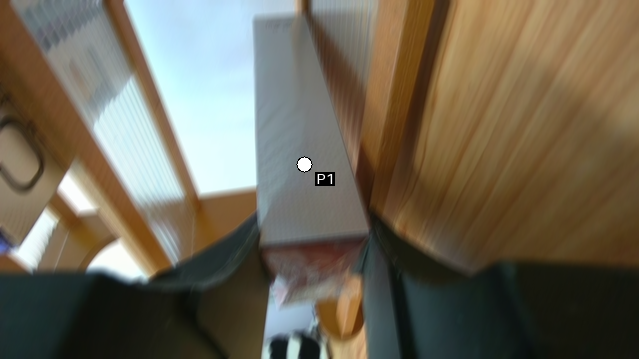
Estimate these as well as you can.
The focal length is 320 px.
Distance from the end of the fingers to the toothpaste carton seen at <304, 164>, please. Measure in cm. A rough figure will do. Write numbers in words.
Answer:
three centimetres
